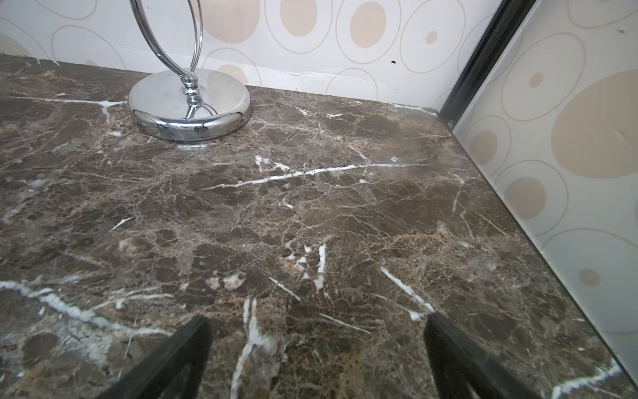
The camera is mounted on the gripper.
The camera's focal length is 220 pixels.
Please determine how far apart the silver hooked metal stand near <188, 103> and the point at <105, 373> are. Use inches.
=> 10.0 inches
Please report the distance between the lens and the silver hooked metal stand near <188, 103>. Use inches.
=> 10.9 inches
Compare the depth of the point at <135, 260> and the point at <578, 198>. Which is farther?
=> The point at <578, 198>
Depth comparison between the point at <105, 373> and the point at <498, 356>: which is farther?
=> The point at <498, 356>
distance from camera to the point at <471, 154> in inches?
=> 16.6 inches
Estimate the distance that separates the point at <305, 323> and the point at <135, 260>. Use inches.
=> 5.4 inches
